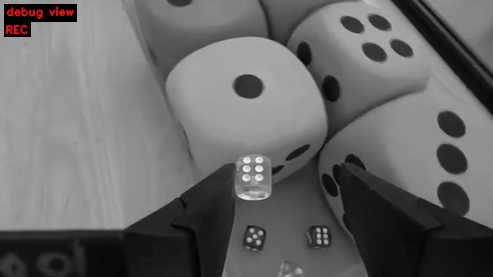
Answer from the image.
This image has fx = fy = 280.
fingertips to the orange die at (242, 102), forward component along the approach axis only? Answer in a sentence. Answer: The approach depth from the fingertips to the orange die at (242, 102) is about 47 mm.
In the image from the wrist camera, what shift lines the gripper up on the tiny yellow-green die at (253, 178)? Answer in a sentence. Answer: The planar move that aligns the end effector with the tiny yellow-green die at (253, 178) is 14 mm left and 1 mm down.
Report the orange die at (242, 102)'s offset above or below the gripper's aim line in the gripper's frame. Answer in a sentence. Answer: For the arm to point straight at the orange die at (242, 102), its up/down shift in the gripper's own frame is 18 mm up.
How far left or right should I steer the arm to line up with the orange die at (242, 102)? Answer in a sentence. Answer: To be in line with the orange die at (242, 102), the fingertips should slide 21 mm left.
